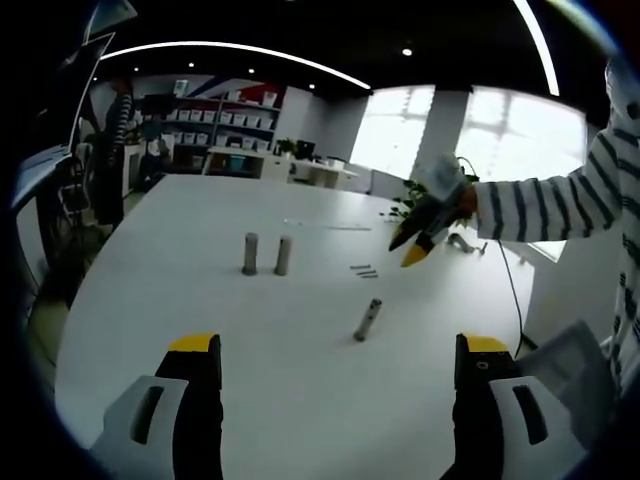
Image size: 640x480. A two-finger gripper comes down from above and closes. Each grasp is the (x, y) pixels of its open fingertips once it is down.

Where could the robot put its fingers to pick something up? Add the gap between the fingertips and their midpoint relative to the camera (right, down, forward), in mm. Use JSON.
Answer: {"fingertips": [[237, 252], [263, 254]], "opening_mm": 41, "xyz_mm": [-130, 14, 309]}

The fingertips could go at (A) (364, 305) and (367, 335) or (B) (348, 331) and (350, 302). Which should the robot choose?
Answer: A

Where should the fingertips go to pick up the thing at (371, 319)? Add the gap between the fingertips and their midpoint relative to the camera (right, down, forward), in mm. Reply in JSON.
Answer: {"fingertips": [[351, 318], [383, 320]], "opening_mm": 45, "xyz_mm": [41, 93, 248]}

